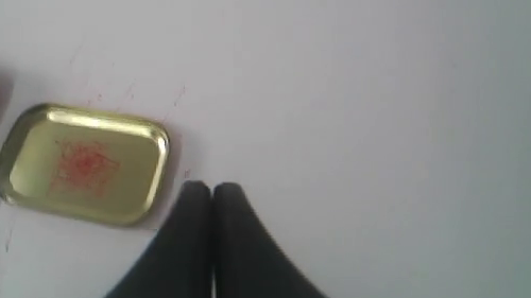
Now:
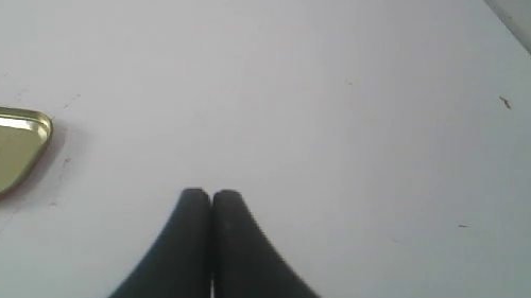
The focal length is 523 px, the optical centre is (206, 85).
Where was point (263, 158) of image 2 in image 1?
[368, 169]
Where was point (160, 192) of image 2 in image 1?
[274, 209]
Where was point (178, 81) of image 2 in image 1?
[279, 67]
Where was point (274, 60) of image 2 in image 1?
[378, 34]
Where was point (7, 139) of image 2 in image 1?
[132, 149]
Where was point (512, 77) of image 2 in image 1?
out of view
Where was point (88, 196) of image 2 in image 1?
hidden
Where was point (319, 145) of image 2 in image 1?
[424, 153]
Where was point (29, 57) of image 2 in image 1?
[131, 39]
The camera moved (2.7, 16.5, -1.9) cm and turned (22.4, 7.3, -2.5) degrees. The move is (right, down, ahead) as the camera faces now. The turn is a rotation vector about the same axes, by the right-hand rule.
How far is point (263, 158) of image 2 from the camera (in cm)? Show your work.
Same point in image 1: (368, 169)
Lens distortion: small
With the camera's turn undone = (368, 169) rotated by (-22.4, -7.3, 2.5) degrees = (307, 406)
Disparity in y = 406 − 158 = 248 px
Pixels from centre = 406 − 85 = 321 px
Depth = (focal length × move down − pixels from centre × move ahead) / disparity = (523 × 16.5 − 321 × (-1.9)) / 248 = (8629.5 − (-609.9)) / 248 = 9239.4 / 248 = 37.3 cm
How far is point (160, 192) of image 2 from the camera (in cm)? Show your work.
Same point in image 1: (274, 209)
Lens distortion: small
With the camera's turn undone = (274, 209) rotated by (-22.4, -7.3, 2.5) degrees = (201, 461)
Disparity in y = 461 − 192 = 269 px
Pixels from centre = 461 − 85 = 376 px
Depth = (focal length × move down − pixels from centre × move ahead) / disparity = (523 × 16.5 − 376 × (-1.9)) / 269 = (8629.5 − (-714.4)) / 269 = 9343.9 / 269 = 34.7 cm
